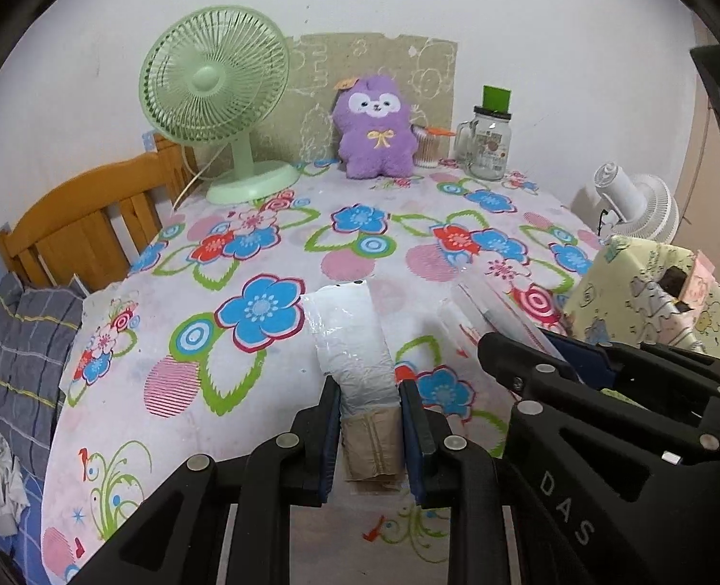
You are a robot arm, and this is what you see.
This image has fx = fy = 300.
Query: distance from point [254, 347] to point [514, 231]? Use inches. Tell me briefly.
Result: The estimated distance from point [514, 231] to point [254, 347] is 13.5 in.
Query: Range to point [319, 235]? Use inches. Tell me briefly.
Result: From the lens, point [319, 235] is about 13.5 in away.
Query: How far is point [514, 231] from me, looking through this camera? Use inches. Tell me briefly.
Result: The z-distance from the camera to point [514, 231] is 13.9 in.
